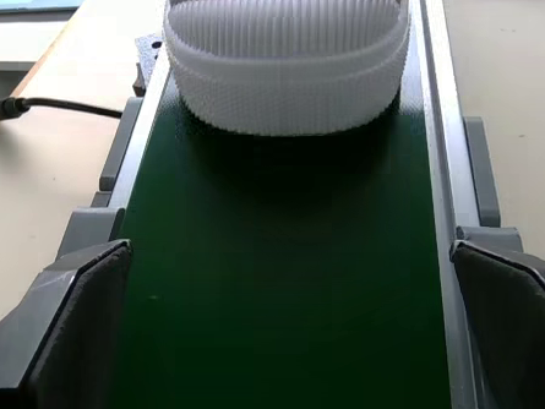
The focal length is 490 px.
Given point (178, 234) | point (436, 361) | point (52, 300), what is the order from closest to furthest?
point (52, 300), point (436, 361), point (178, 234)

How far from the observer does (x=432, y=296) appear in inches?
4.22

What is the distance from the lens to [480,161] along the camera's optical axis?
0.14 meters

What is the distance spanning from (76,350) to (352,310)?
0.198 ft

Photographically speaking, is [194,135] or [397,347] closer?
[397,347]

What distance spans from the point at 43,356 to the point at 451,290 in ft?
0.28

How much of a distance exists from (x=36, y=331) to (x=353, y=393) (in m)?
0.06

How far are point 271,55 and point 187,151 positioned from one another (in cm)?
3.8

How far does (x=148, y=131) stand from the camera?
15.5 cm

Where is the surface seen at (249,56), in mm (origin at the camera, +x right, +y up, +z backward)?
(-6, 36, -120)

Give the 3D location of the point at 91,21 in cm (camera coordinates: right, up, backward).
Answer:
(-11.1, 11.2, -29.5)

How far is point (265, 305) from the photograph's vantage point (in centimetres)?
10.9

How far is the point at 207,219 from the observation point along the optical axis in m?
0.12

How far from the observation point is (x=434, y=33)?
170 mm

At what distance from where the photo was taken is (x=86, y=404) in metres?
0.07

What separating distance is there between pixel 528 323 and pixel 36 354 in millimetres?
72

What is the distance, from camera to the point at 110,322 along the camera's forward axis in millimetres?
83

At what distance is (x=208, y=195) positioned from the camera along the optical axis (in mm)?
129

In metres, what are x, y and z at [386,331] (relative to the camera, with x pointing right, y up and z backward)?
(0.024, -0.027, -0.104)

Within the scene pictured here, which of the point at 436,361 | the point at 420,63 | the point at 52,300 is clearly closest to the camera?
the point at 52,300

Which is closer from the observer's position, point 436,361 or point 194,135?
point 436,361

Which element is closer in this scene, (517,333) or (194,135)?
(517,333)
